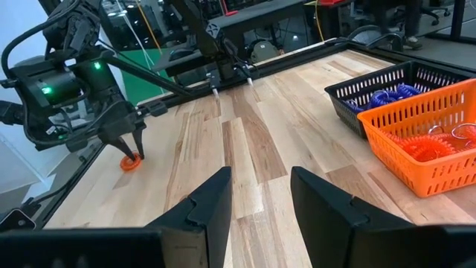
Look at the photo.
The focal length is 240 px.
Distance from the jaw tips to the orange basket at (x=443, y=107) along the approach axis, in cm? 20.1 cm.
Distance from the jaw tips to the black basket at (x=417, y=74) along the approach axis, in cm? 30.1 cm.
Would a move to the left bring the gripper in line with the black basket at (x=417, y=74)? No.
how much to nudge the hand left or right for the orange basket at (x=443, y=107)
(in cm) 24.4 cm to the right.
